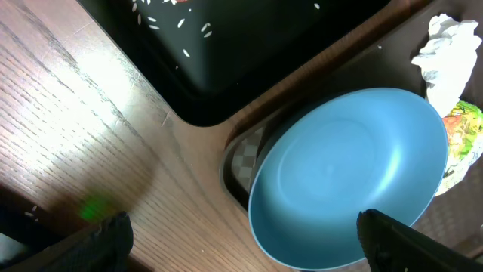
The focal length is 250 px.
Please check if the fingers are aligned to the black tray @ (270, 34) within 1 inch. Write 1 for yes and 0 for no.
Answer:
0
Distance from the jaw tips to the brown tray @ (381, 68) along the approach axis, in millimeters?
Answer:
Estimated 170 millimeters.
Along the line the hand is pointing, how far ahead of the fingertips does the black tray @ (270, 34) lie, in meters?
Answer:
Something like 0.147 meters.
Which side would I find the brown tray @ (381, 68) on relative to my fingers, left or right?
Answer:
Looks like right.
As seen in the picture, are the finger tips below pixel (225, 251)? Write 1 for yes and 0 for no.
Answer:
0.
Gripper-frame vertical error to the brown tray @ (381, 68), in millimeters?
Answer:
It's 28 millimeters up in the gripper's frame.
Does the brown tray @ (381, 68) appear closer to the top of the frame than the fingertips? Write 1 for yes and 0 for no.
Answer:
1.
